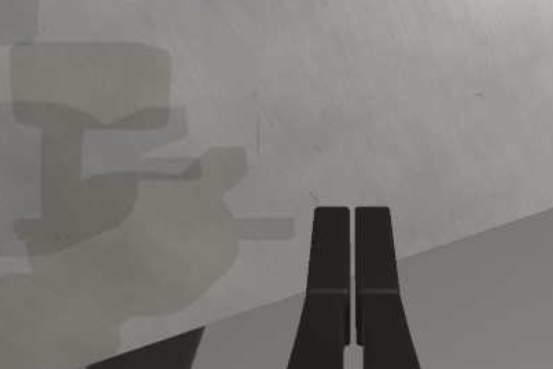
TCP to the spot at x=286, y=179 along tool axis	12.3 centimetres
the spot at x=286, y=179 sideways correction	2.9 centimetres to the left
